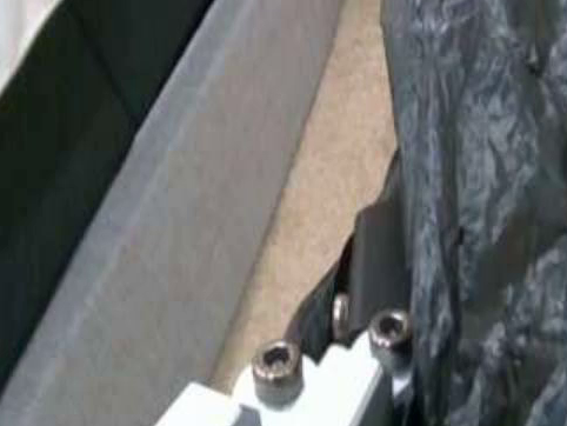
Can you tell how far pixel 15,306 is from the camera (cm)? approx. 46.3 cm
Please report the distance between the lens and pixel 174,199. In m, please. approx. 0.574 m
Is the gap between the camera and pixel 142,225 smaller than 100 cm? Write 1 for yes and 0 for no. 1
